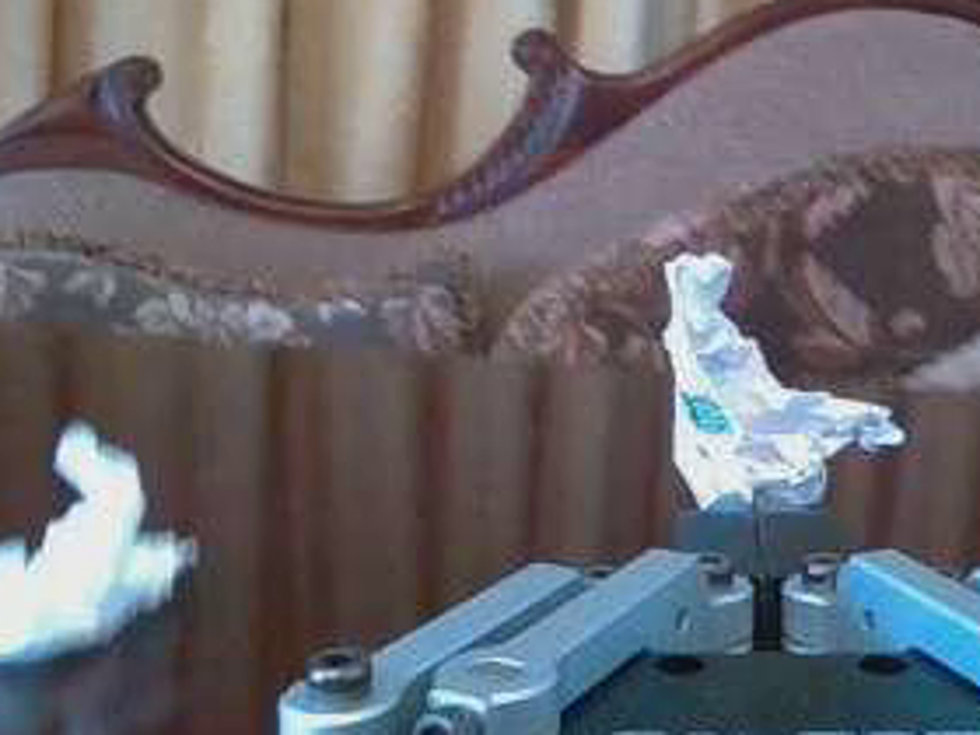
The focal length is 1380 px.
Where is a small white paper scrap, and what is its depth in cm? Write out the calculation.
Pixel: (92, 575)
Endpoints: (15, 659), (139, 481)
Size in pixels = sqrt((139 - 15)^2 + (659 - 481)^2) = 217 px
Real size ≈ 6.3 cm
Depth = focal length * real size / size in pixels = 1380 * 6.3 / 217 = 40.1 cm
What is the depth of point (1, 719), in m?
0.375
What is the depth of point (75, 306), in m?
1.643
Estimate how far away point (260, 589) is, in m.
0.459
